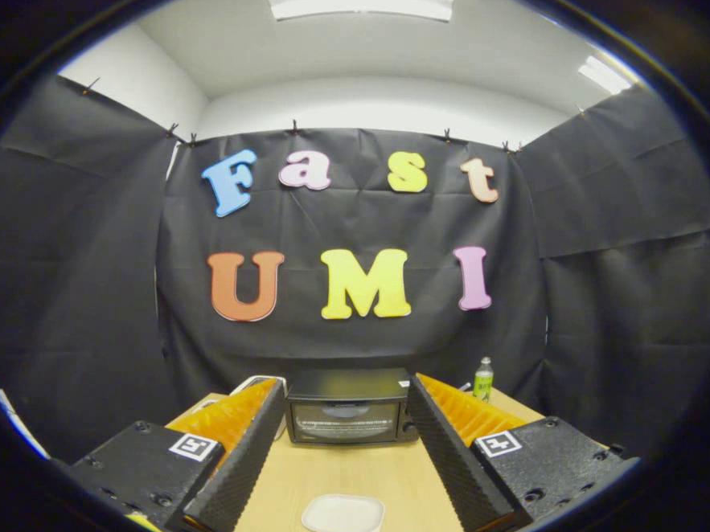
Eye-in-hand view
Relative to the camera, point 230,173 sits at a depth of 99cm.
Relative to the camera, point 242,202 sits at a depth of 98cm.
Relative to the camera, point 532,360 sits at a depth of 97cm.
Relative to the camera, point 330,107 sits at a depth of 118cm.
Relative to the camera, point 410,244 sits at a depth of 106cm.
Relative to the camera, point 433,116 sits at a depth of 123cm.
